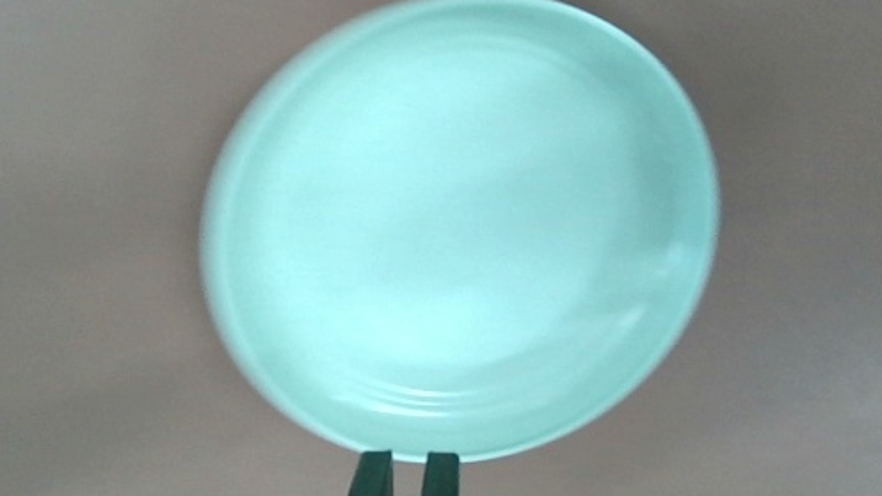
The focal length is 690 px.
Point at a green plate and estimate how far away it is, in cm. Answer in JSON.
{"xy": [459, 232], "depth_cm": 28.4}
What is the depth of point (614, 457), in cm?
35.8
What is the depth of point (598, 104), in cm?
26.9
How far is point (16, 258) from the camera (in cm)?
25.8
